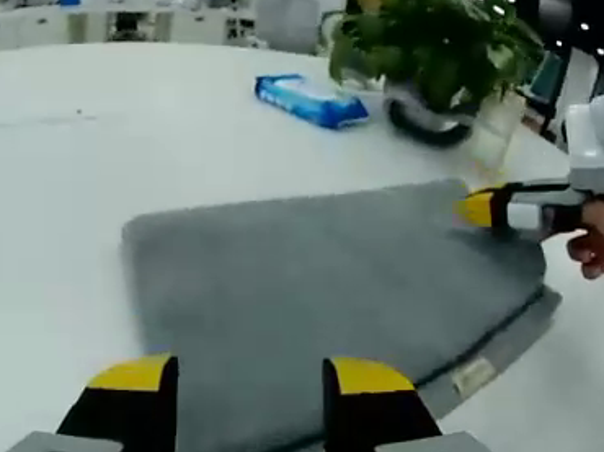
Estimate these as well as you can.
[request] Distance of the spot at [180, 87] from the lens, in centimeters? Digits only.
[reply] 52
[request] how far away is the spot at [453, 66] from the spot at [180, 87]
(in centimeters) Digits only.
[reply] 43
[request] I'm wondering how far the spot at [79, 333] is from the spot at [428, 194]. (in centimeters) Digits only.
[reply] 32
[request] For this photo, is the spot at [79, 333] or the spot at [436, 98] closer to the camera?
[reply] spot at [79, 333]
